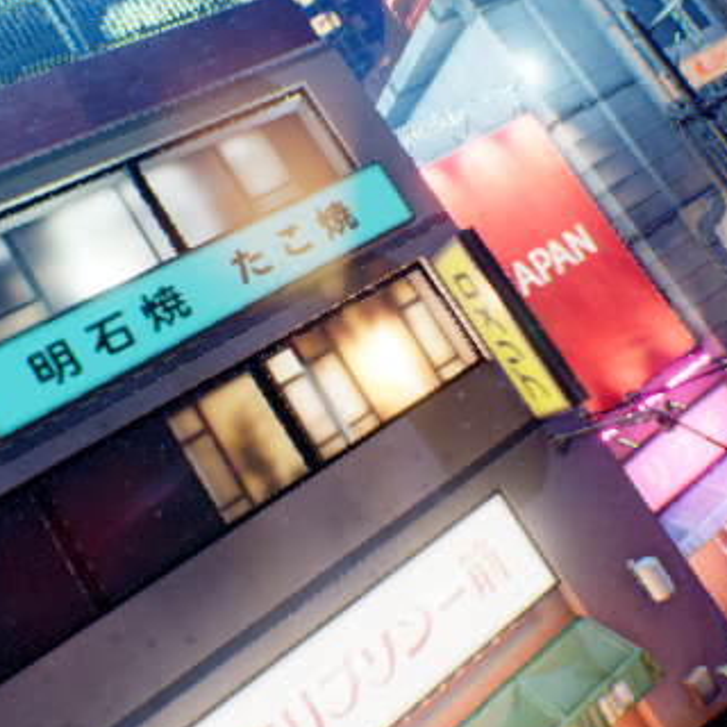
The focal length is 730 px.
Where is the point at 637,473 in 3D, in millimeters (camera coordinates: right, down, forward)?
(4548, 1769, 12478)

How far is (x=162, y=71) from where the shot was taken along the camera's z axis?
366 inches

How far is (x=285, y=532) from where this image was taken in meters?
8.40

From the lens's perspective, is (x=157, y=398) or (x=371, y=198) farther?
(x=371, y=198)

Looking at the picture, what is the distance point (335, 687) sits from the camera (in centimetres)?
829

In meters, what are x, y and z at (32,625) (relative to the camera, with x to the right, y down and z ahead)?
(-3.60, 2.80, 8.06)

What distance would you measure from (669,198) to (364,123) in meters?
6.34

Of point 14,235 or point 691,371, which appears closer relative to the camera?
point 14,235

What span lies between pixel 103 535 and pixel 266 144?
5.64 metres

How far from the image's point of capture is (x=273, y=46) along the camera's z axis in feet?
32.4

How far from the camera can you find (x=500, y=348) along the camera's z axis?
949 centimetres

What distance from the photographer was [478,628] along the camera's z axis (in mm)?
8896

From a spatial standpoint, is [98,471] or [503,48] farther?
[503,48]

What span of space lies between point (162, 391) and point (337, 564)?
2805mm

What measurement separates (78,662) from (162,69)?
7147mm

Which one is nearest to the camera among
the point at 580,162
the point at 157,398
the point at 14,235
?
the point at 157,398

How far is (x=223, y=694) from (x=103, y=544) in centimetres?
213

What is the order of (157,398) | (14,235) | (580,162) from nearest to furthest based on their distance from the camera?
(157,398) < (14,235) < (580,162)

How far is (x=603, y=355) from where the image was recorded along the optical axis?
12081mm

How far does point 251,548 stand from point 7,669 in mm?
2640

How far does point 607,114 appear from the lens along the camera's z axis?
520 inches

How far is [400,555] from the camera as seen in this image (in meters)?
8.72

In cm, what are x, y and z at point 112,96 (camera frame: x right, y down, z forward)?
(-325, -347, 902)
